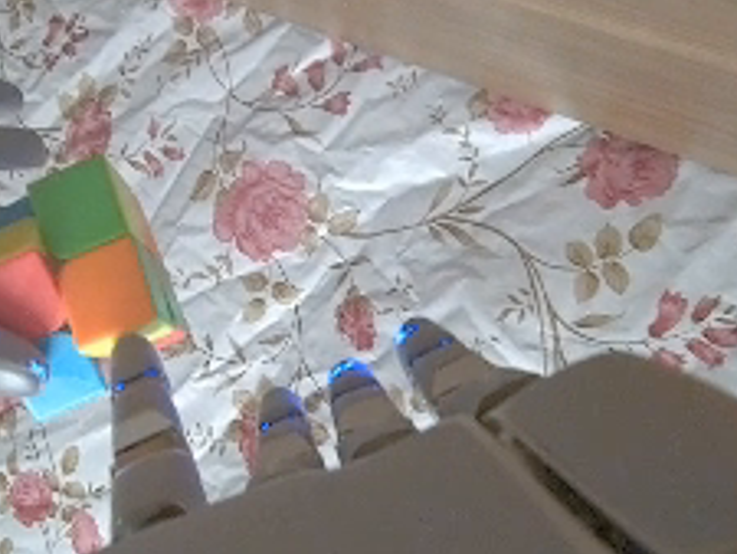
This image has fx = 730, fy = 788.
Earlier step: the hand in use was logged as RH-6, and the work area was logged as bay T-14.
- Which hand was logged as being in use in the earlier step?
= The hand logged as being in use was RH-6.
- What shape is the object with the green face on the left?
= Cube-shaped
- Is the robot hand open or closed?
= The hand is open, with its fingers spread apart.
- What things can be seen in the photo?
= There are some colourful blocks, a floral-patterned sheet, a wooden surface and grey robot fingers.
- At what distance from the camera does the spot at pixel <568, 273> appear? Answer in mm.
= 536
